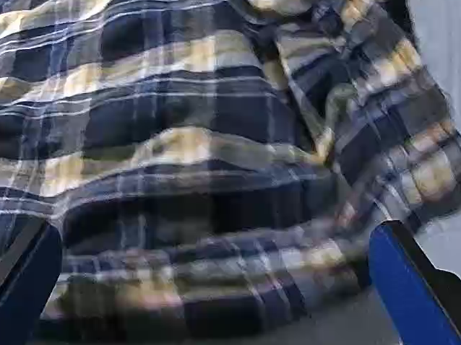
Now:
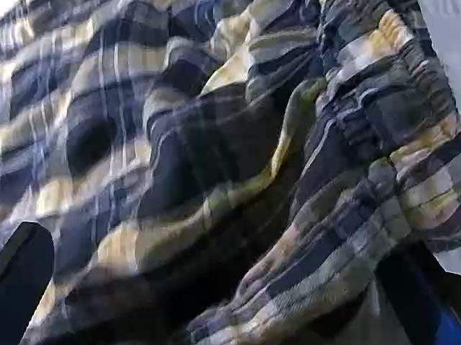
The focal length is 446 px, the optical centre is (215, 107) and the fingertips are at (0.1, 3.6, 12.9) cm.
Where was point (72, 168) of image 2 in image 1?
[104, 57]
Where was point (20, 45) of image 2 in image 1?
out of view
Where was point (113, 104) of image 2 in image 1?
[154, 8]
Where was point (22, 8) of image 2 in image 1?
out of view
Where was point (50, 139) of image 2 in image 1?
[78, 28]
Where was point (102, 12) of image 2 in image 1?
out of view
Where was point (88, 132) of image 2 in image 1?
[125, 28]
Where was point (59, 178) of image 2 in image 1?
[89, 65]
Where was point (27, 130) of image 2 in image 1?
[50, 17]
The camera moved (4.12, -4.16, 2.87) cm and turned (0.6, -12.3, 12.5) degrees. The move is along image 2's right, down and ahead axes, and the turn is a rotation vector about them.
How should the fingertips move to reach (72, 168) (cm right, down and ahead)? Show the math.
Same point in image 1: (104, 57)
Lens distortion: small
With the camera's turn undone = (104, 57) rotated by (-0.6, 12.3, -12.5) degrees = (194, 77)
Shift in x = 194 - 72 = 122 px
Pixels from centre = 194 - 215 = -21 px
Depth = (focal length * move right - pixels from centre * move ahead) / shift = (446 * 4.12 - (-21) * 2.87) / 122 = (1837.52 - (-60.27)) / 122 = 1897.79 / 122 = 15.6 cm
Right of the camera: about -5.2 cm
Down from the camera: about 2.2 cm
Offset = (right, down, depth) - fingertips = (-5.2, 2.2, 15.6) - (0.1, 3.6, 12.9) = (-5.3, -1.4, 2.7) cm
Between the fingers? no
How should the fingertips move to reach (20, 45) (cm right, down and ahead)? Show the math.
Same point in image 1: out of view, so can't triangulate
Depth by eye: about 22.1 cm
Right of the camera: about -10.4 cm
Down from the camera: about -3.3 cm
Offset = (right, down, depth) - fingertips = (-10.4, -3.3, 22.1) - (0.1, 3.6, 12.9) = (-10.5, -6.9, 9.2) cm
Between the fingers? no
